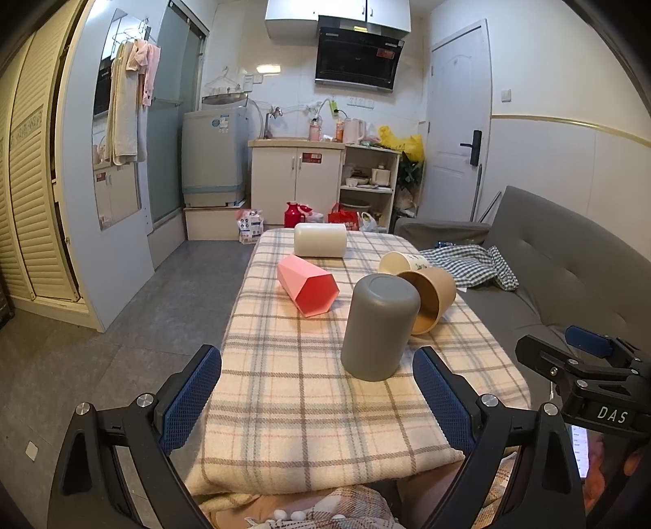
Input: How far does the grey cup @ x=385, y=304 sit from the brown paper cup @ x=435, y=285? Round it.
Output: 11 centimeters
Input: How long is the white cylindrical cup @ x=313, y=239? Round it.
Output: 10 centimeters
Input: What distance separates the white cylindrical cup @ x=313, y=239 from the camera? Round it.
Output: 49 centimeters
